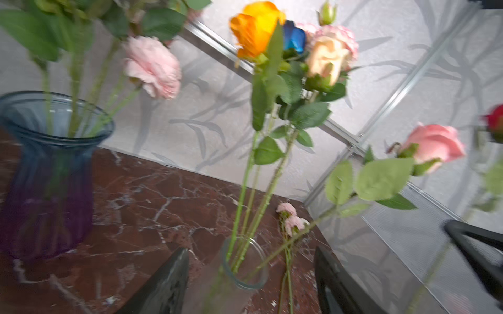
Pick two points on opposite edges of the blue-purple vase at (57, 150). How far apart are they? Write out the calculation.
Real span ~ 23.4 cm
Opposite edges: (57, 93), (57, 255)
Span in pixels = 255 - 93 = 162 px
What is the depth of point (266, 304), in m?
0.410
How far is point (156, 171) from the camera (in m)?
0.540
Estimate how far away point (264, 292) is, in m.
0.430
